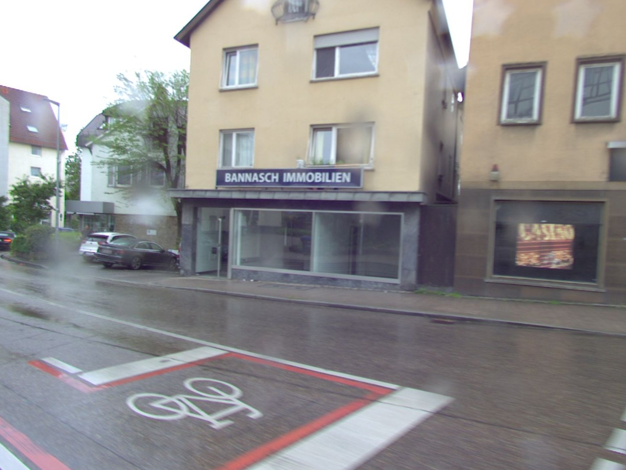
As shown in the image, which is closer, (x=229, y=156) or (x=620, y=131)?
(x=620, y=131)

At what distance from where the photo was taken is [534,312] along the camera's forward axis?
9.22 meters

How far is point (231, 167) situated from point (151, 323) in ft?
49.3

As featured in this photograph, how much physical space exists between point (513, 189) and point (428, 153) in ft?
10.1

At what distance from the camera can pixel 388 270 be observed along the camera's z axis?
59.1ft

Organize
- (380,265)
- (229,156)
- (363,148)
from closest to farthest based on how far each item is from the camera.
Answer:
1. (229,156)
2. (363,148)
3. (380,265)

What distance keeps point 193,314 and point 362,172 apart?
7.89 meters

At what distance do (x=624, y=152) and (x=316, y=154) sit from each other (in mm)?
8401

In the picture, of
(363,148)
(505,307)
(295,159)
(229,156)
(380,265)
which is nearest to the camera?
(505,307)

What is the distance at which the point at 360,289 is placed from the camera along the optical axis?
1320cm

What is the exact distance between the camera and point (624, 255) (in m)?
10.6

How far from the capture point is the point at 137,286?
13.9m

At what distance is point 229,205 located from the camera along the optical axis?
15.1 metres

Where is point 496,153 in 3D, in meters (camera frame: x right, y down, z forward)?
(4.93, -2.11, 11.69)

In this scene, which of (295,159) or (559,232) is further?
(295,159)

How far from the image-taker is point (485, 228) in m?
11.9

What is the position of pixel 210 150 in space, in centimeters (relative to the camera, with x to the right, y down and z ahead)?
(-364, -292, 1553)

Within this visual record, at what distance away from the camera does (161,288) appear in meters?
13.3

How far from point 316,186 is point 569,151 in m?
6.81

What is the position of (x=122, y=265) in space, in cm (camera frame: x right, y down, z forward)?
(-860, 132, 1963)

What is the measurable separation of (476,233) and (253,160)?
7516 mm

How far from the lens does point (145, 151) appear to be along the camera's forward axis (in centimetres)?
2633

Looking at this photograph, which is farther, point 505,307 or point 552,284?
point 552,284
